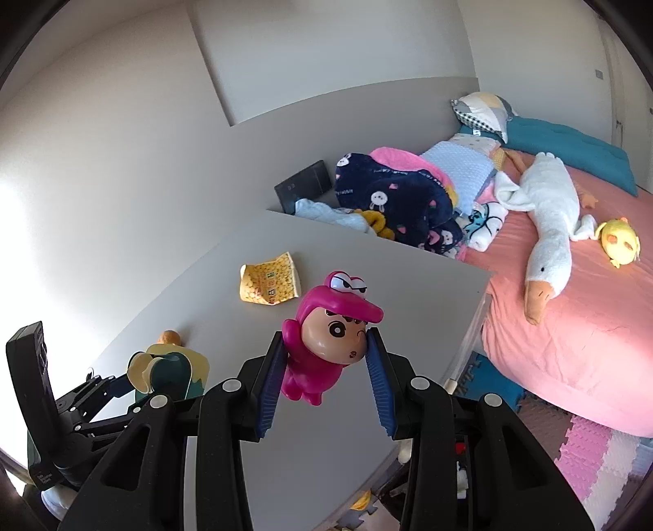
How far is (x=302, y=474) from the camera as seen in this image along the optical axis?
0.165 meters

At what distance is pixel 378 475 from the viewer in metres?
0.164

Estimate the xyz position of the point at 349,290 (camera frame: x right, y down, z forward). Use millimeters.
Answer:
(10, 7, 115)

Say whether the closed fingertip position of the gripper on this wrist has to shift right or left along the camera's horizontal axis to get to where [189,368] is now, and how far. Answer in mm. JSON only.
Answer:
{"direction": "left", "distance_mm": 117}

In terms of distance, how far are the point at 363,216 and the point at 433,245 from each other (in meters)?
0.168

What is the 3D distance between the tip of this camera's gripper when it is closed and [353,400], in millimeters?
115

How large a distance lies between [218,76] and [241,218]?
33.7 centimetres

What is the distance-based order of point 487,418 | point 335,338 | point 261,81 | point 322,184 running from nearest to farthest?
1. point 487,418
2. point 335,338
3. point 261,81
4. point 322,184

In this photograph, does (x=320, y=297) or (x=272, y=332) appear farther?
(x=272, y=332)

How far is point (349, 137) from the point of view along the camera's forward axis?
67.9 cm

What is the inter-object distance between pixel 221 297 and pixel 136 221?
0.770 ft

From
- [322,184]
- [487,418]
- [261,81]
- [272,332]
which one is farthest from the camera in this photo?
[322,184]

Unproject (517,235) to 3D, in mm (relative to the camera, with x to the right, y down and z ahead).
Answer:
(623, -128, 632)

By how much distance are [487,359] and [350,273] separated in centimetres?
88.3

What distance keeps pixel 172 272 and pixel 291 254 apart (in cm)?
27.0

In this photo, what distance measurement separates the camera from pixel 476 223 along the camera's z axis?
64.1 cm

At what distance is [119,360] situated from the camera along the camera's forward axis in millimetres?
323

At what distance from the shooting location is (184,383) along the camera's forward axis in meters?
0.169

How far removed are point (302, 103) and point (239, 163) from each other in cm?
23.5

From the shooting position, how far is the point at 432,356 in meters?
0.218

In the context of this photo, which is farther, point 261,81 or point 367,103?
point 367,103

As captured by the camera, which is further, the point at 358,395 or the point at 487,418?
the point at 358,395

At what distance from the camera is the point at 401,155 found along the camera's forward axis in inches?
23.17

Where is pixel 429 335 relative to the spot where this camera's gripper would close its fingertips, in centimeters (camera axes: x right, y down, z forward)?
(10.5, 2.6, 10.6)

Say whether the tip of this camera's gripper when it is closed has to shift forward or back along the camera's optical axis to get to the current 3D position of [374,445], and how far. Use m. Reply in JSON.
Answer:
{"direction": "forward", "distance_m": 0.043}

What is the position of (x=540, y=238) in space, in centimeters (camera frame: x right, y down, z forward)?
(62.0, -10.4, 52.0)

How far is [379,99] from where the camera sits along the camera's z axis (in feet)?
2.344
